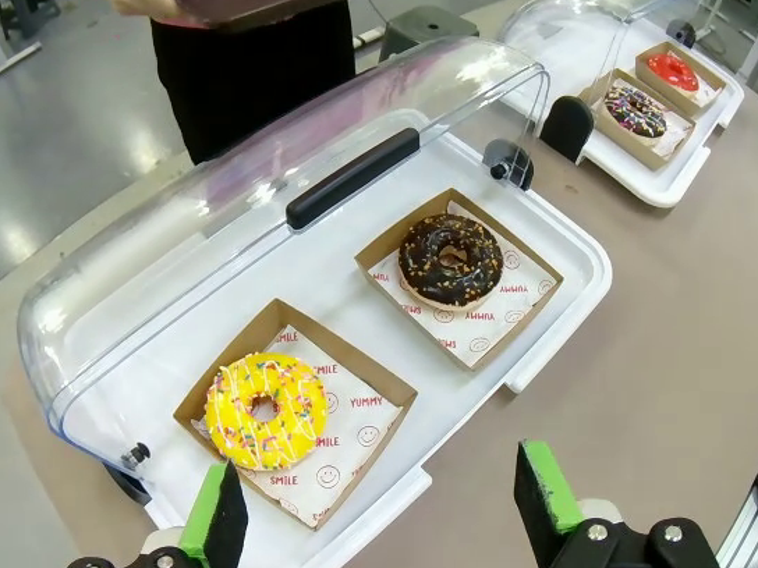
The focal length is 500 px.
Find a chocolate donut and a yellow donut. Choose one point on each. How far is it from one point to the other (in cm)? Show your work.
Chocolate donut: pixel (450, 254), depth: about 43.9 cm
Yellow donut: pixel (261, 447), depth: about 35.1 cm
Offset in the image plane: about 21.2 cm
Depth offset = 43.9 - 35.1 = 8.8 cm
Distance = sqrt(offset in the image plane^2 + depth offset^2) = sqrt(21.2^2 + 8.8^2) = 23.0 cm
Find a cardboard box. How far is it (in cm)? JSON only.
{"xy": [279, 315], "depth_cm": 41.3}
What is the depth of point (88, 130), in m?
1.880
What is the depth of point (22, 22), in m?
2.243
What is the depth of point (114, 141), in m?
1.841
